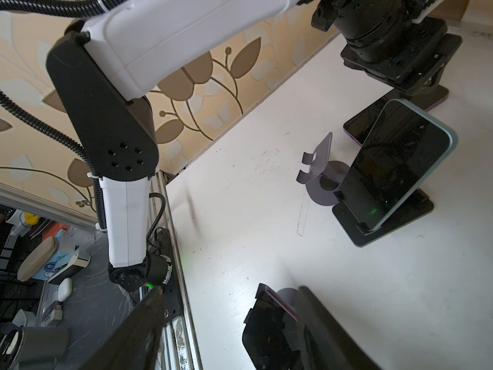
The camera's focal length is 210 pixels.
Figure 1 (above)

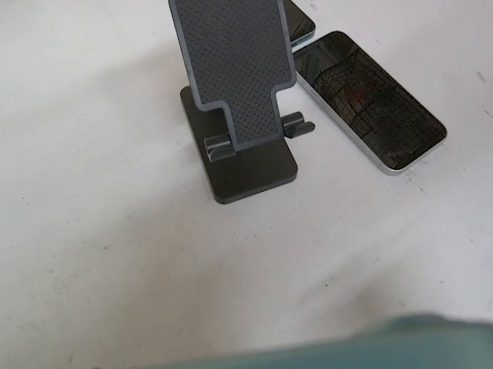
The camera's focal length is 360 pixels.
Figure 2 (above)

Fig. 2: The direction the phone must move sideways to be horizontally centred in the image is left.
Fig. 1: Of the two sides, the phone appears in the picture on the right.
